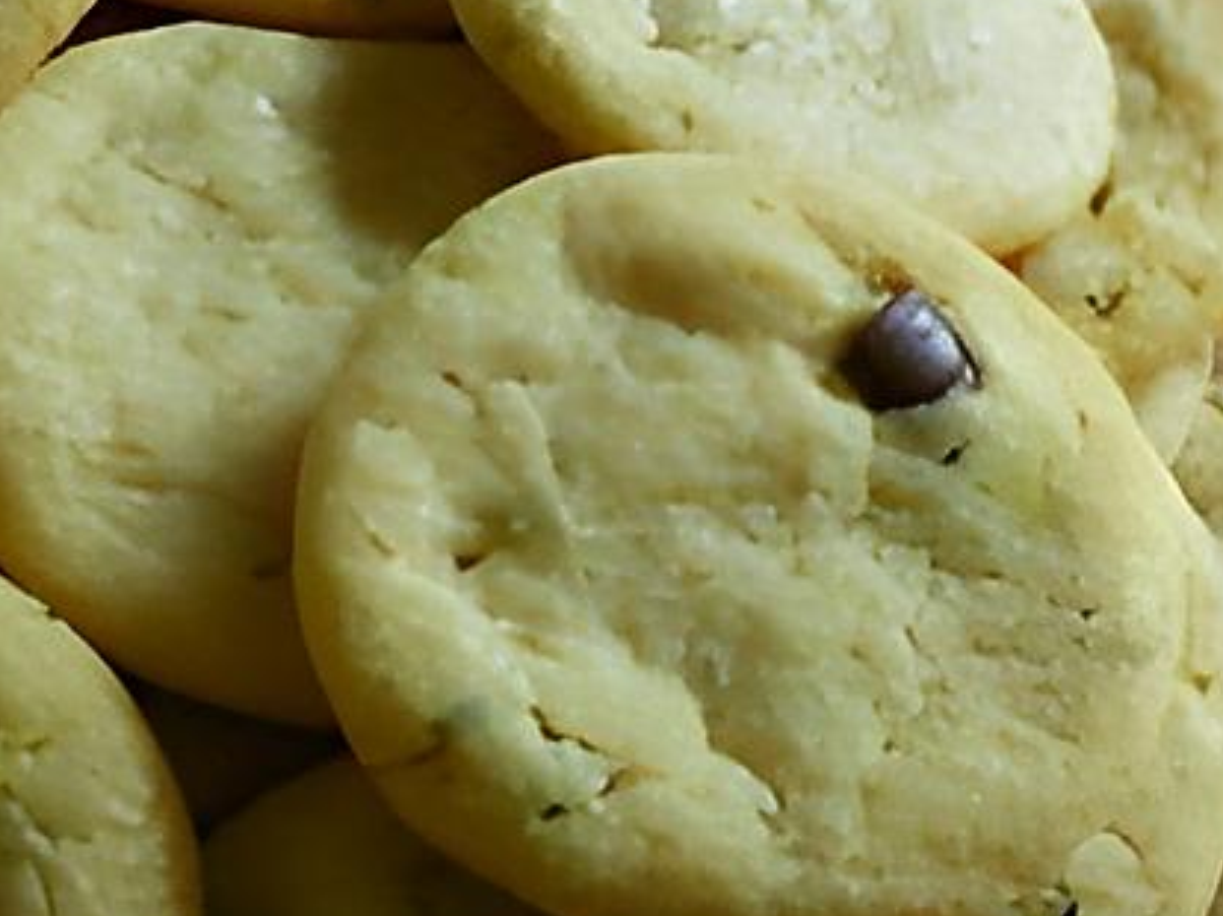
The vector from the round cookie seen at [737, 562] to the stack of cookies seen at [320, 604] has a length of 3.5 cm.
